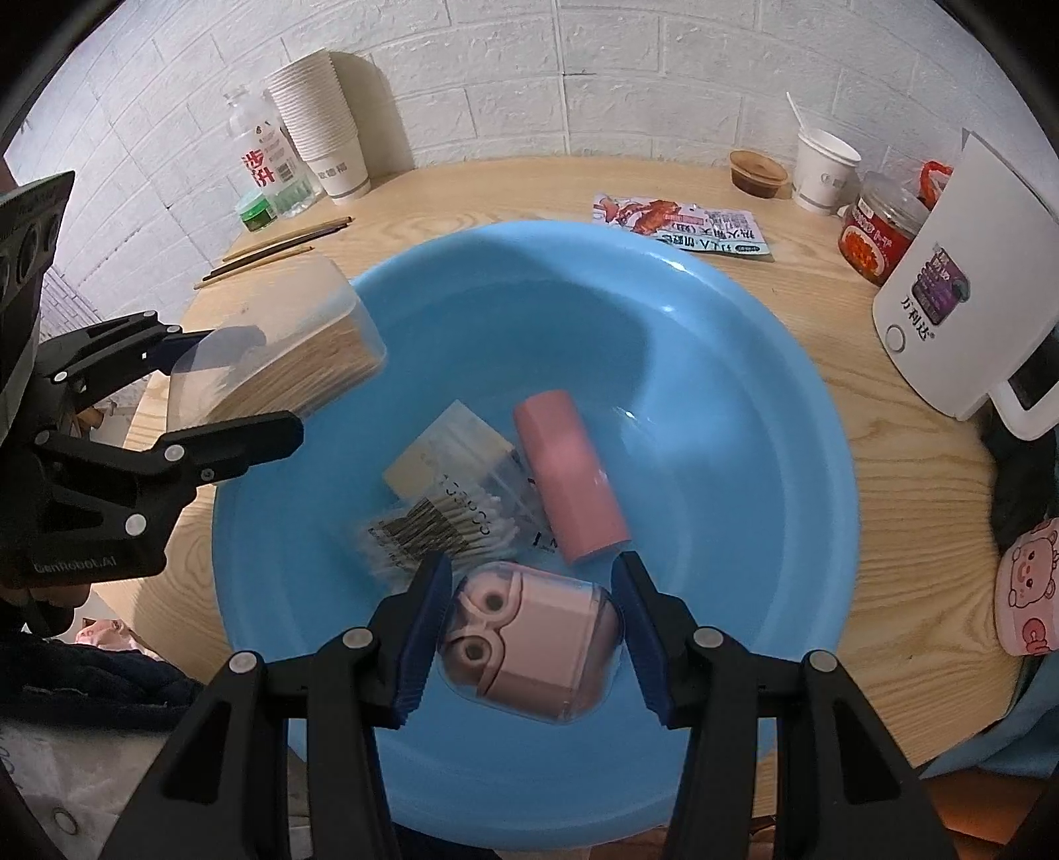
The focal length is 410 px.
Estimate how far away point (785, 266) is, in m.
0.251
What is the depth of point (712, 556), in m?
0.155
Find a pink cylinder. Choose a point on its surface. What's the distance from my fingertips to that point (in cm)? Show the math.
Where the fingertips would meet: pixel (525, 562), depth ~ 12.9 cm
Pink cylinder: pixel (570, 483), depth ~ 17.6 cm
Ahead = object depth - fingertip depth = 17.6 - 12.9 = 4.7 cm
Right of the fingertips ~ 2.0 cm
Down from the fingertips ~ -2.2 cm
Distance = sqrt(ahead**2 + right**2 + down**2) = sqrt(4.7**2 + 2.0**2 + (-2.2)**2) = 5.6 cm
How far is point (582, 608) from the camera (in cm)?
8.8
